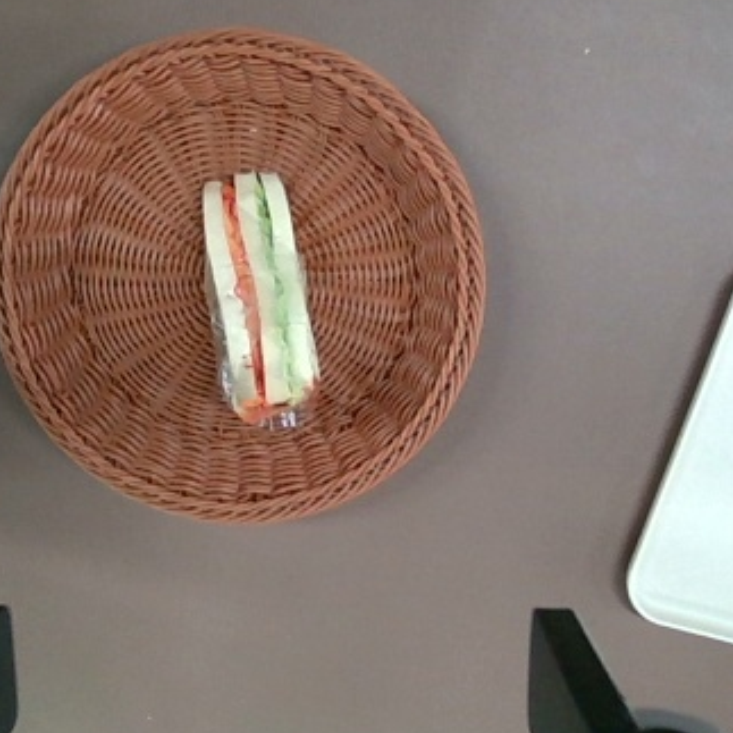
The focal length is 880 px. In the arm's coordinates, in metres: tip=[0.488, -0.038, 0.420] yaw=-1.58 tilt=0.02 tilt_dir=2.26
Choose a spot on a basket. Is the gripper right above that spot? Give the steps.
Basket: at (112, 350)
Spot straight below the gripper: (331, 306)
Gap right in the image ~ -0.144 m
Gap up in the image ~ -0.028 m
Image right, in the arm's axes = (cos(yaw), sin(yaw)) = (cos(-1.58), sin(-1.58)) = (-0.009, -1.000)
Image up, in the arm's axes = (-sin(yaw), cos(yaw)) = (1.000, -0.009)
Move = gap right * image right + gap up * image up = -0.144 * (-0.009, -1.000) + (-0.028) * (1.000, -0.009) = (-0.027, 0.144) m
New position = tip + move = (0.488, -0.038) + (-0.027, 0.144) = (0.461, 0.106) m
Length of the move = sqrt((-0.027)**2 + 0.144**2) = 0.147 m
Lined up (within 0.02 m)? 0.147 >= 0.02, so no
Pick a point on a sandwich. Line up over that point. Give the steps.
Sandwich: at (257, 293)
Spot straight below the gripper: (331, 306)
Gap right in the image ~ -0.039 m
Gap up in the image ~ 0.019 m
Image right, in the arm's axes = (cos(yaw), sin(yaw)) = (cos(-1.58), sin(-1.58)) = (-0.009, -1.000)
Image up, in the arm's axes = (-sin(yaw), cos(yaw)) = (1.000, -0.009)
Move = gap right * image right + gap up * image up = -0.039 * (-0.009, -1.000) + 0.019 * (1.000, -0.009) = (0.019, 0.039) m
New position = tip + move = (0.488, -0.038) + (0.019, 0.039) = (0.507, 0.001) m
Length of the move = sqrt(0.019**2 + 0.039**2) = 0.043 m
Lined up to begin with (within 0.02 m)? 0.043 >= 0.02, so no
